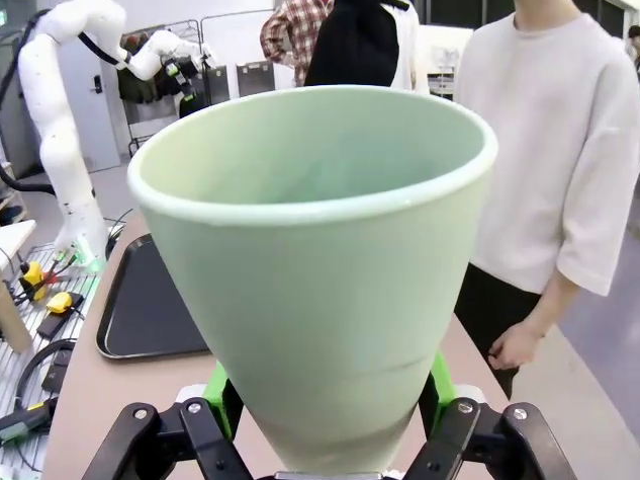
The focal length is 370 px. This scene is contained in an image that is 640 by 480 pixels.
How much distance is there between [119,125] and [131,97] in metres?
0.385

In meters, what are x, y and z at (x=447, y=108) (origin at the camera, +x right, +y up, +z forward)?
(0.033, 0.034, 0.086)

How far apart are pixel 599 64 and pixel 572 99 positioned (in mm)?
77

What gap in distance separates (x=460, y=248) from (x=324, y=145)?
0.064 metres

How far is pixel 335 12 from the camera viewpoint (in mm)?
1619

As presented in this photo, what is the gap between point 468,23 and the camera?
3.958 meters

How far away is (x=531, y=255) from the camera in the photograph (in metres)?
0.575

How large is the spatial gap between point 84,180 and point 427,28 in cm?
275.7

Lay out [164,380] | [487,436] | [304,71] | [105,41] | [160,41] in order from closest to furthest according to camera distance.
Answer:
1. [487,436]
2. [164,380]
3. [105,41]
4. [160,41]
5. [304,71]

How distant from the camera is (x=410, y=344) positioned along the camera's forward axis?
7.5 cm

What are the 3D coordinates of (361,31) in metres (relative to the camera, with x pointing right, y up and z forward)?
(0.209, 1.065, 1.662)

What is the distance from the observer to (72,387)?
1.342 ft

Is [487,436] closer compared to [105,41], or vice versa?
[487,436]

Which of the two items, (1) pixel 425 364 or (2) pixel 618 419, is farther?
(2) pixel 618 419

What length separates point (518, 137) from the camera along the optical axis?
0.542m

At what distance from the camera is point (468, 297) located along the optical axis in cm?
76.5

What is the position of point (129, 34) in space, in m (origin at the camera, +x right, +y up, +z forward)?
(-2.175, 2.357, 3.334)

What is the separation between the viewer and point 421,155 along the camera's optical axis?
0.100 meters

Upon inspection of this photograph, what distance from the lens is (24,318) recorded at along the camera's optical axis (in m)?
0.719

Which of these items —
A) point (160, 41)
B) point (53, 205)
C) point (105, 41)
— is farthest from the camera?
point (53, 205)

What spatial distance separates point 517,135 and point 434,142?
56.3 centimetres

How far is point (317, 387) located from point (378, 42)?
192.4 centimetres

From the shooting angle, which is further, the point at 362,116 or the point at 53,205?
the point at 53,205
